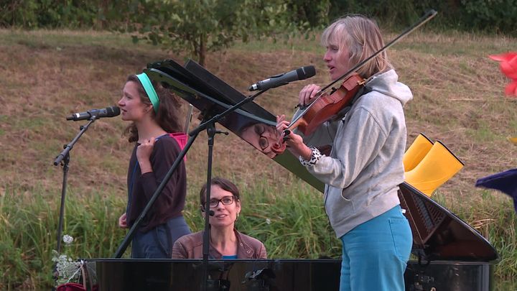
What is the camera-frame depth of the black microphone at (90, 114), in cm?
1099.2
